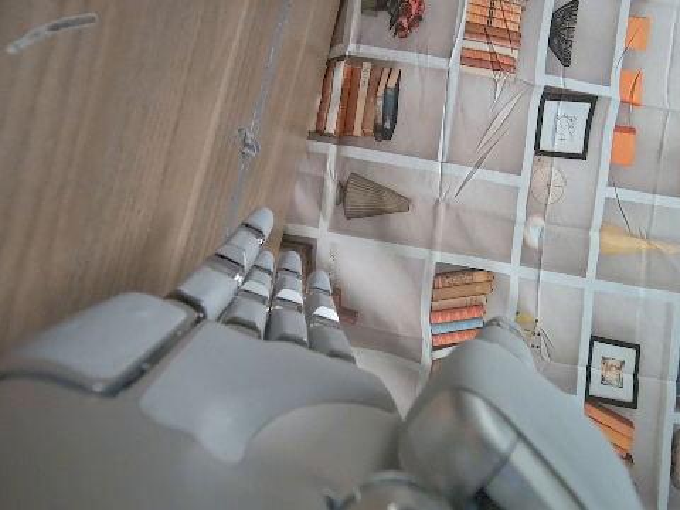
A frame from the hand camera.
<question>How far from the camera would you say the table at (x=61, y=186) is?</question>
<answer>123 mm, roughly.</answer>
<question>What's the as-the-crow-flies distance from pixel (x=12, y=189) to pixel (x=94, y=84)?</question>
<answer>It comes to 50 mm.</answer>
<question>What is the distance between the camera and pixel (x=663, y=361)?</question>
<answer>Maybe 586 mm.</answer>
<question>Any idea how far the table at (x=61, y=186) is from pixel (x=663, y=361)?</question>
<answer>Straight line: 870 mm.</answer>
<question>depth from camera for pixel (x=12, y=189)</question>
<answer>Around 106 mm.</answer>
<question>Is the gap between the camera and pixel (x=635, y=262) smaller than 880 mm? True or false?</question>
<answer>True.</answer>
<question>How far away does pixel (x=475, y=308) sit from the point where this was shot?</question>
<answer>Somewhere near 584 mm.</answer>
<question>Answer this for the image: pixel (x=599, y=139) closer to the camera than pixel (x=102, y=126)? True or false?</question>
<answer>False.</answer>
